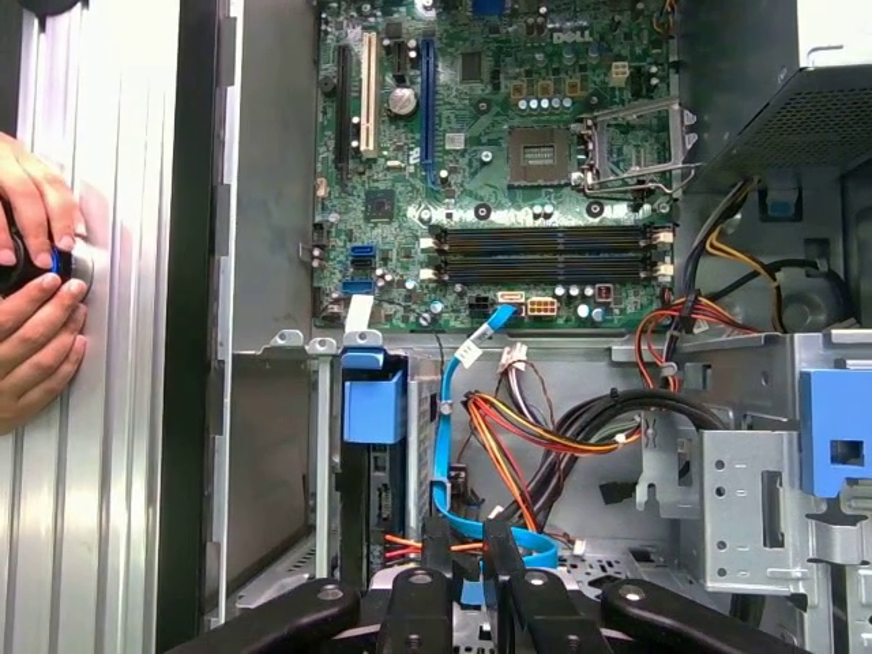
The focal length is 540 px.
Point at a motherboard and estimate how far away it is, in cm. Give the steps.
Pixel: (500, 146)
Edges: (318, 165), (681, 165)
Size in pixels = 681 - 318 = 363 px
True size ≈ 24.6 cm
Depth = focal length · true size / size in pixels = 540 · 24.6 / 363 = 36.6 cm
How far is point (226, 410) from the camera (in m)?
0.229
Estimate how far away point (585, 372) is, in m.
0.367
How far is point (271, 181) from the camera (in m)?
0.329
